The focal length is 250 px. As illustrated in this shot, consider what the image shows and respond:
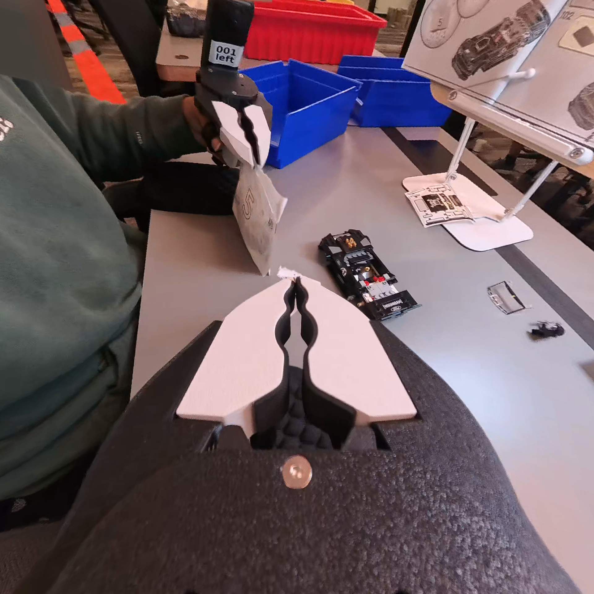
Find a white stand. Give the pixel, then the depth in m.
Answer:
[502,231], 0.457 m

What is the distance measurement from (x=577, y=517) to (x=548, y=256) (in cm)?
38.9

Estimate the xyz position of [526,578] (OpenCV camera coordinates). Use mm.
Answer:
(35, 43, 38)

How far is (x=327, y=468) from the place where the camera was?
5.0 centimetres

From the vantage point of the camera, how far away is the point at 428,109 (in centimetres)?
67.6

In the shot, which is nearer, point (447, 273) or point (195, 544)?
point (195, 544)

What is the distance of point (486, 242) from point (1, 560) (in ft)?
2.284

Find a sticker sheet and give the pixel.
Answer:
[437, 205]

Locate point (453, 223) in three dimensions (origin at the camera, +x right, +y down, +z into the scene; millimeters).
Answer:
(288, -136, 458)

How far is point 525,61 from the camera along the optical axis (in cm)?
32.7

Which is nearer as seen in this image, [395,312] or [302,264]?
[395,312]

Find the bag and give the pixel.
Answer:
[257,218]

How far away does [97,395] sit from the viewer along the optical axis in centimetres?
25.9

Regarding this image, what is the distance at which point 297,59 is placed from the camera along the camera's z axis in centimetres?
74.2

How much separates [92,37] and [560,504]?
537.2 cm

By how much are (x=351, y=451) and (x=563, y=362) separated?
0.423 meters

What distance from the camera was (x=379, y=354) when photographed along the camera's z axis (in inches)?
3.20

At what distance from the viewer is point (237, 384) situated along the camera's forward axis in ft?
0.234

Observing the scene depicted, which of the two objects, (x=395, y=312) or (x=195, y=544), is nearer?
(x=195, y=544)

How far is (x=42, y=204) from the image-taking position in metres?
0.241
